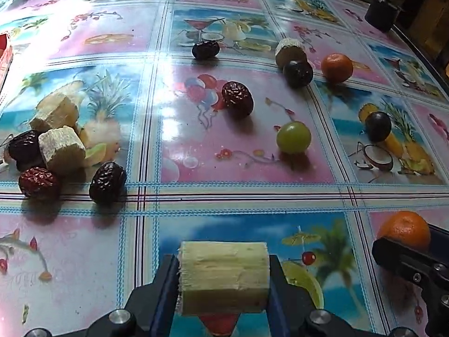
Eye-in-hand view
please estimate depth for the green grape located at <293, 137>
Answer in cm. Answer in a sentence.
It's roughly 19.2 cm from the lens.

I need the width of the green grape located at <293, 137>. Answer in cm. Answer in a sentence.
My estimate is 2.5 cm.

